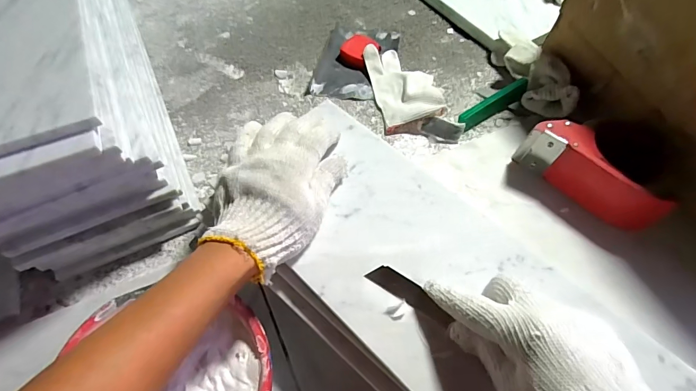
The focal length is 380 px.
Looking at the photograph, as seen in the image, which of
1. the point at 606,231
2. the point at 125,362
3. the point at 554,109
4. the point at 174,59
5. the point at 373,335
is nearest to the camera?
the point at 125,362

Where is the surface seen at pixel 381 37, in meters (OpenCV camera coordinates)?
(0.053, -0.249, 0.605)

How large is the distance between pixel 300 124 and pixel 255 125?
1.95 inches

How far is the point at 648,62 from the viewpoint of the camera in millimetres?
411

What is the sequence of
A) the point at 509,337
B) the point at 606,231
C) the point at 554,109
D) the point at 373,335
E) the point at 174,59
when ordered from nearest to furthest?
the point at 509,337, the point at 373,335, the point at 606,231, the point at 554,109, the point at 174,59

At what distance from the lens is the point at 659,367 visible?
27.4 cm

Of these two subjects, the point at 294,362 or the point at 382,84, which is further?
the point at 382,84

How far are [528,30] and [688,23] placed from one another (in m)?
0.248

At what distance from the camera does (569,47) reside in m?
0.506

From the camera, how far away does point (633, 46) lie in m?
0.424

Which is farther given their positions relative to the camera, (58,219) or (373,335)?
(58,219)

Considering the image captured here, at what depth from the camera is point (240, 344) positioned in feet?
1.033

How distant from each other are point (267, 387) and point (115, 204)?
21.5 centimetres

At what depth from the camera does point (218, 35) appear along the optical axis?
0.614 m

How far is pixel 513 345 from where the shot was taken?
225 mm

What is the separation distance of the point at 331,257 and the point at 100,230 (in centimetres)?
23.1

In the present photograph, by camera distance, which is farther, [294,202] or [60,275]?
[60,275]

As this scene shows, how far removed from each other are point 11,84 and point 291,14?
0.439 meters

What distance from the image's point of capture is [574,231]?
0.413m

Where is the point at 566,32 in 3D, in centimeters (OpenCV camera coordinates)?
(28.8, -21.4, 50.6)

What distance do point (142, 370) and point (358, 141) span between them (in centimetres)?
25.8

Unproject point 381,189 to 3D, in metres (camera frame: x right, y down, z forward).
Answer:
(0.030, -0.005, 0.348)

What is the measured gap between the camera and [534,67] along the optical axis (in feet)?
1.731
